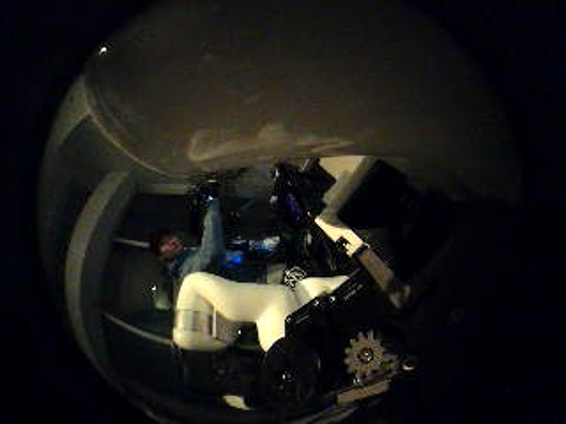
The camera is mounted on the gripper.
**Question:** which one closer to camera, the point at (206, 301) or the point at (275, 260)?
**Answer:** point at (206, 301)

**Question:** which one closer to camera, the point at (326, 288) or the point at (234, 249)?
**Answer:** point at (326, 288)

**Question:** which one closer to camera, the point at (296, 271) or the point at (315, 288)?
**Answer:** point at (315, 288)

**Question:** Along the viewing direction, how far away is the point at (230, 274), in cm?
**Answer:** 74.9

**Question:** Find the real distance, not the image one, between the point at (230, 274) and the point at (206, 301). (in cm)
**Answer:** 60.6

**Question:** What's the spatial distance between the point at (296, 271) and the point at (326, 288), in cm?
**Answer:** 43.6

